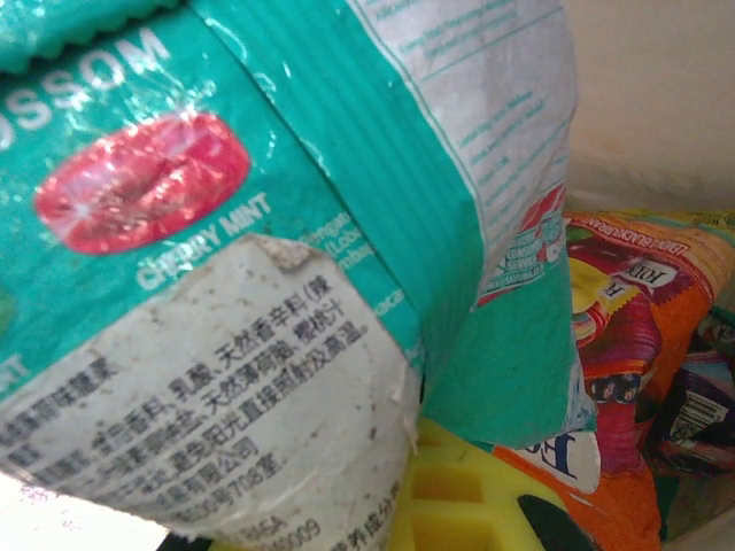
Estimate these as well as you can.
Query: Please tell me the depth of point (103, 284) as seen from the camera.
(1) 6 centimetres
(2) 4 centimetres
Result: 2
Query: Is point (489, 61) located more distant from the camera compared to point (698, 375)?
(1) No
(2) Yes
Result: 1
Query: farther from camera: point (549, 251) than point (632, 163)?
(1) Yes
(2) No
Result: 2
